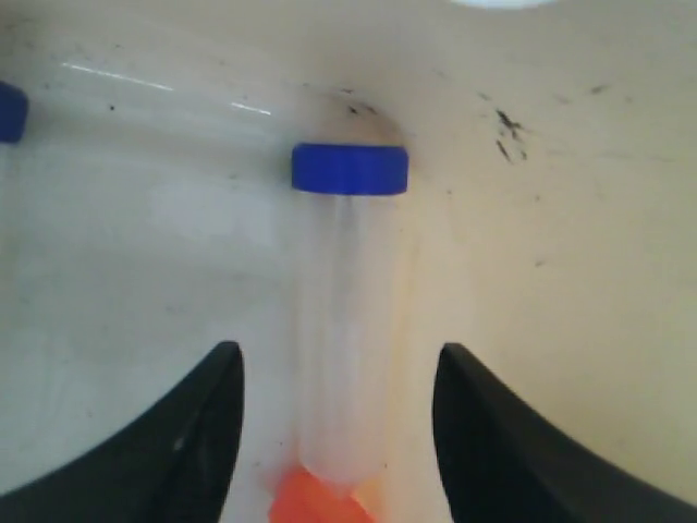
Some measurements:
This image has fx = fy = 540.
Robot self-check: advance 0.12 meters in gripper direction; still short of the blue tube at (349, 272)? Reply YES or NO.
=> NO
